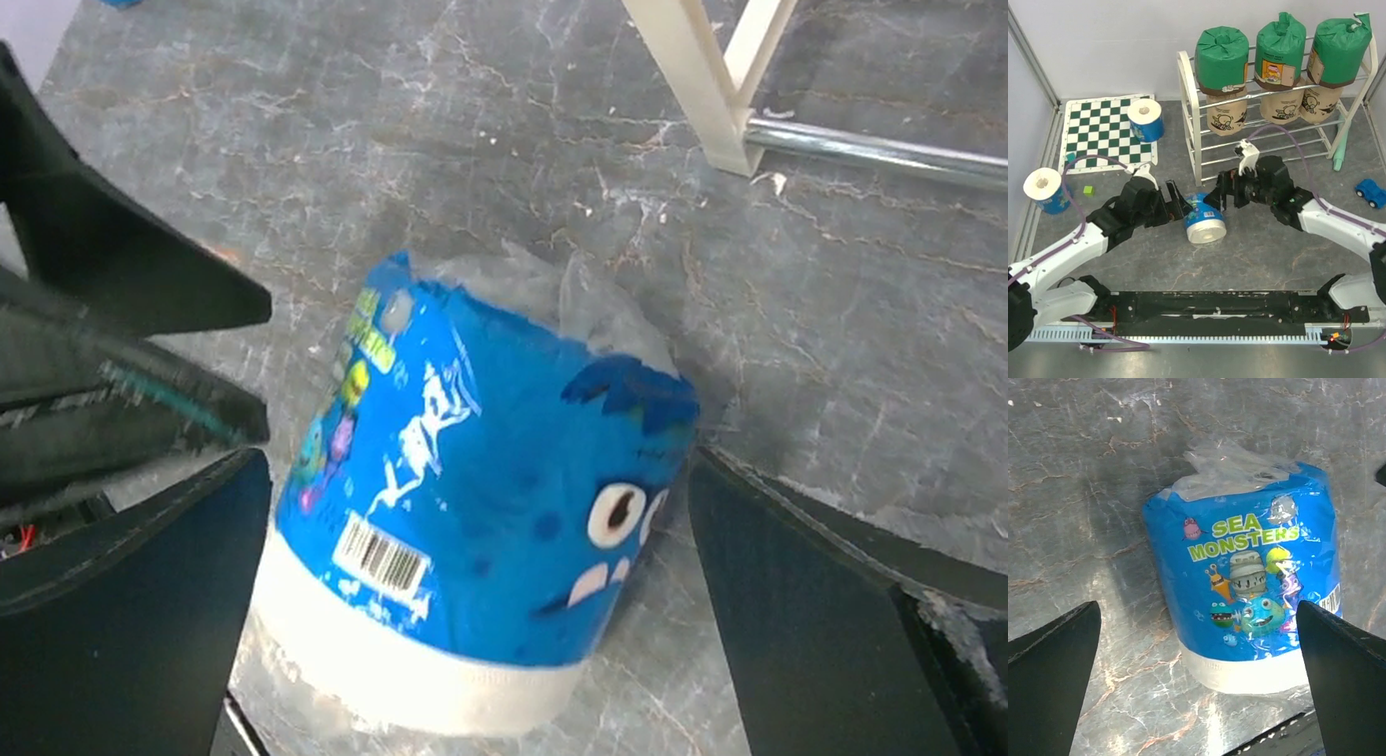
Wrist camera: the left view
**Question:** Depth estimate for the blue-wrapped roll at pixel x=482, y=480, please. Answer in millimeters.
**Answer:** 180 millimeters

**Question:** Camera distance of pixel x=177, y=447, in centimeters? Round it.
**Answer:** 18 centimeters

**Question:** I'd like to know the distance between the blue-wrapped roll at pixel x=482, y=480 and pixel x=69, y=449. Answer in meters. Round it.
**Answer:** 0.10 meters

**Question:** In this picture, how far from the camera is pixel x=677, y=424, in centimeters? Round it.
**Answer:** 20 centimeters

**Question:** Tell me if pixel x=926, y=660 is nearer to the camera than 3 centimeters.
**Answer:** No

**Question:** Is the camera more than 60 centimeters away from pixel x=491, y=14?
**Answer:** No

